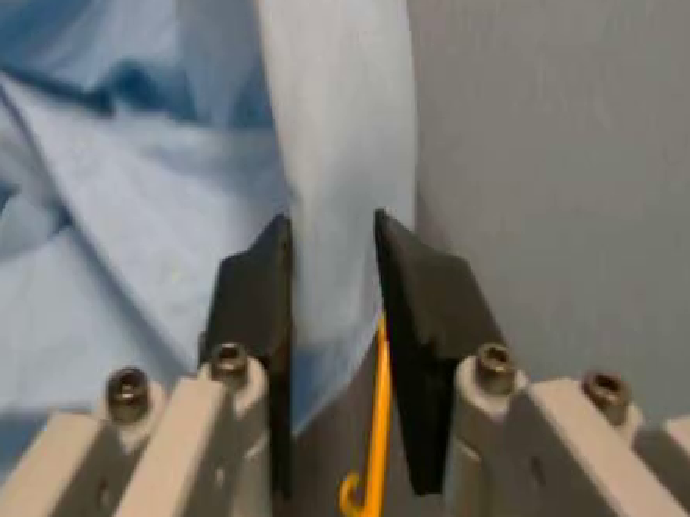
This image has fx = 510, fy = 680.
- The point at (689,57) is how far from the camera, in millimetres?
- around 374 mm
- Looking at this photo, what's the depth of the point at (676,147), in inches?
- around 15.0 in
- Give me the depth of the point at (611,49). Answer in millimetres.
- around 416 mm
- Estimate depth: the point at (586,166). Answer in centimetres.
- around 42.9 cm
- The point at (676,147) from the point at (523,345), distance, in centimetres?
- around 16.3 cm
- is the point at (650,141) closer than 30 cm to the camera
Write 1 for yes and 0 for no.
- 0
